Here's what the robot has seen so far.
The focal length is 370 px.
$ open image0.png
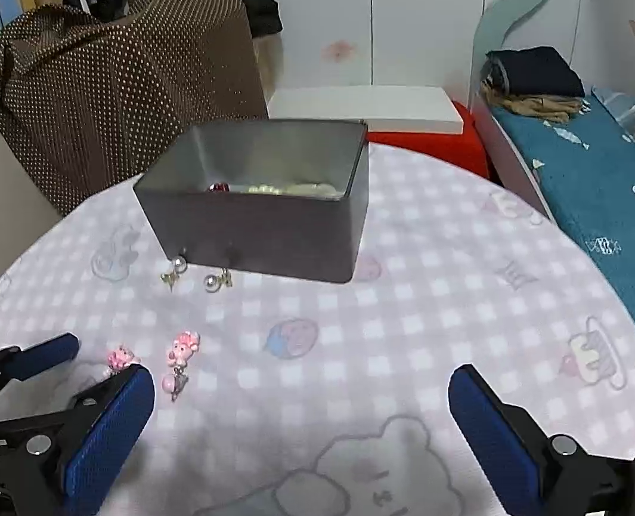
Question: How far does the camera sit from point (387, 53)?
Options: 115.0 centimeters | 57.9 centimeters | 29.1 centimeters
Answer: 115.0 centimeters

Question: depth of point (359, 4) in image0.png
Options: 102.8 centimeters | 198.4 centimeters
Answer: 102.8 centimeters

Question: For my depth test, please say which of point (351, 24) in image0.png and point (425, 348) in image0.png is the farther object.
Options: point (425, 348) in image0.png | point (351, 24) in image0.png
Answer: point (351, 24) in image0.png

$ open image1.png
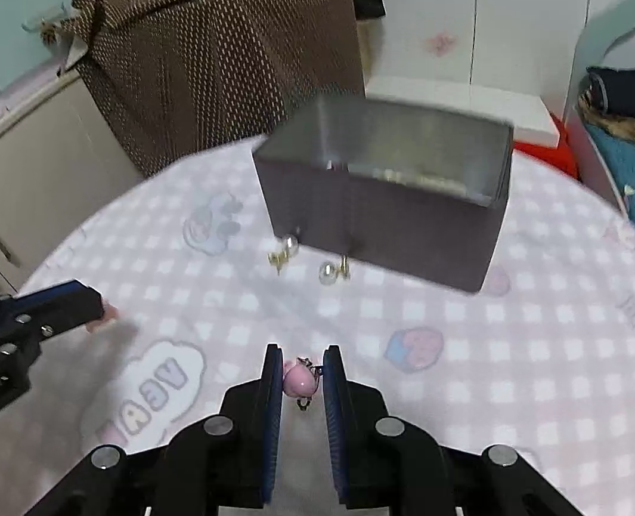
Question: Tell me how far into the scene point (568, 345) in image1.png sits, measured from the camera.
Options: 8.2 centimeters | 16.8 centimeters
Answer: 16.8 centimeters

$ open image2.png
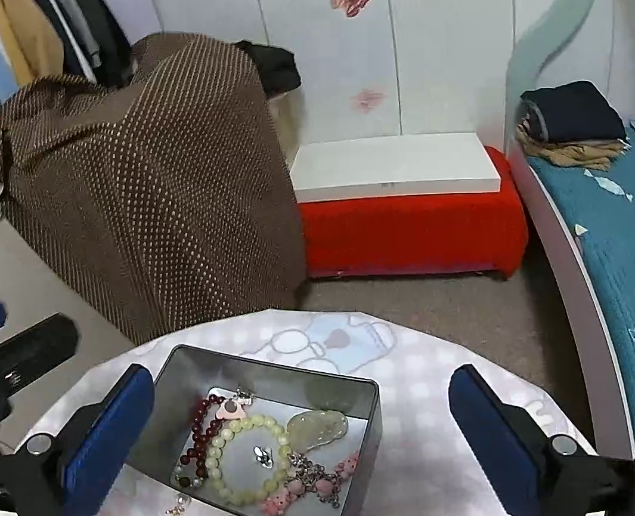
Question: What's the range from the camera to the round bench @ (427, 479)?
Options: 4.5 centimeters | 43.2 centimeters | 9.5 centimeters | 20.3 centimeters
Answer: 20.3 centimeters

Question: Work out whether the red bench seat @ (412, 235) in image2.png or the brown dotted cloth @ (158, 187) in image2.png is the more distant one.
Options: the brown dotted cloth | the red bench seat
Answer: the red bench seat

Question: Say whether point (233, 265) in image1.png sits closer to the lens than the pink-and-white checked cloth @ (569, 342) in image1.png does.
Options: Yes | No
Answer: No

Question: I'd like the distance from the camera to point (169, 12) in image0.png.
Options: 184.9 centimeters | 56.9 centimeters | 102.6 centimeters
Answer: 56.9 centimeters

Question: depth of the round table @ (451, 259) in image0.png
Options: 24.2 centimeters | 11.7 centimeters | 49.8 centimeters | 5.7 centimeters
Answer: 24.2 centimeters

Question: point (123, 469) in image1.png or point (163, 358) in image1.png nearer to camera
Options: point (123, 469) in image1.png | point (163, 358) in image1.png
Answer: point (123, 469) in image1.png

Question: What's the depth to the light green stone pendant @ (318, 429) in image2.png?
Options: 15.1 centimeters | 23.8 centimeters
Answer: 23.8 centimeters

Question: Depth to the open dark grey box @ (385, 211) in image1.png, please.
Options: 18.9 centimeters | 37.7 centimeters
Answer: 18.9 centimeters

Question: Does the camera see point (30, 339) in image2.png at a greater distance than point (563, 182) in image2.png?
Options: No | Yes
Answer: No

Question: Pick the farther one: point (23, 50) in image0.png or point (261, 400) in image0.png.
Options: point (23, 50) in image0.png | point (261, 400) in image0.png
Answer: point (23, 50) in image0.png

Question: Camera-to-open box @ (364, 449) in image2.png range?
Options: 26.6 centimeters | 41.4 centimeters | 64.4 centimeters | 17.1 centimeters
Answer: 17.1 centimeters

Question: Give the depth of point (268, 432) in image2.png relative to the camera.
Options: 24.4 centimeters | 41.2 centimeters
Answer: 24.4 centimeters

